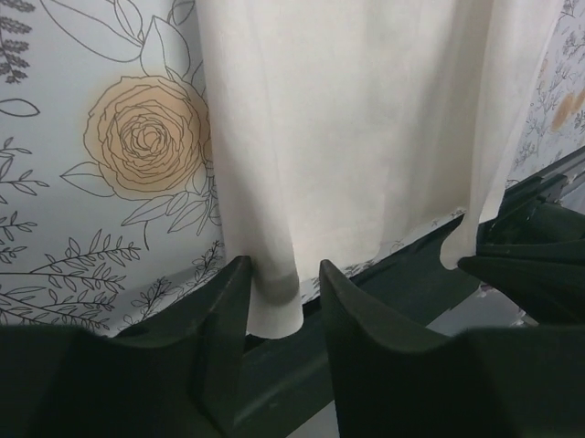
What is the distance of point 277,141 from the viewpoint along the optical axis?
143 millimetres

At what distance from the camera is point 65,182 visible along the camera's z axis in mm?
104

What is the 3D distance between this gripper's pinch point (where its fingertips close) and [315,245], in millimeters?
41

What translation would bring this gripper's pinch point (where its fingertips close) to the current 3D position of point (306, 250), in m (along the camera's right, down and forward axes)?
(0.012, -0.004, 0.033)

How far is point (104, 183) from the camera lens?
112mm

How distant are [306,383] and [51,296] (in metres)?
0.196

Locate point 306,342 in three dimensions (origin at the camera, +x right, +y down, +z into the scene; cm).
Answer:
(1.4, 7.9, 23.6)

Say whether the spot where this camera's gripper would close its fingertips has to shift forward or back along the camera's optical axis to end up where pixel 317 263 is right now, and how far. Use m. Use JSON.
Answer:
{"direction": "forward", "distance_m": 0.045}

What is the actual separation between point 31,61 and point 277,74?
75mm

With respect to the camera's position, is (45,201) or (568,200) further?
(568,200)

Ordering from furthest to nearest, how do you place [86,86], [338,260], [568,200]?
1. [568,200]
2. [338,260]
3. [86,86]

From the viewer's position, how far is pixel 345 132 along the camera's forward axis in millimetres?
167

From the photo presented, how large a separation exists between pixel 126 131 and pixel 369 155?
0.394 feet

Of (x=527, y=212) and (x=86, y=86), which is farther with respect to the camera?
(x=527, y=212)

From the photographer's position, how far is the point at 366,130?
0.176 m

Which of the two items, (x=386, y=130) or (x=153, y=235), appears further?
(x=386, y=130)

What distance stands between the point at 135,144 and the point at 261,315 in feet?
0.289

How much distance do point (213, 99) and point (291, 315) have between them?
97mm

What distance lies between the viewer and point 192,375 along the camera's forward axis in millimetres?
64

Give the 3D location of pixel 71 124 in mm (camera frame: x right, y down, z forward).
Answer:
(-60, -27, 99)

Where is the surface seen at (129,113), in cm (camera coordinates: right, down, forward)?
(-4.7, -3.3, 10.7)

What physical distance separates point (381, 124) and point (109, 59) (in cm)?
12.9

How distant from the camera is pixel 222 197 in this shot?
5.40 inches

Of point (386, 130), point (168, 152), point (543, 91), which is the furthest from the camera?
point (543, 91)

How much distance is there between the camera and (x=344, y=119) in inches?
6.37

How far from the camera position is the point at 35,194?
0.331ft

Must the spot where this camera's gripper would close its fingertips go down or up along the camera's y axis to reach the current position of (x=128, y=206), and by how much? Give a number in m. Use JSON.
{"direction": "up", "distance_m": 0.023}
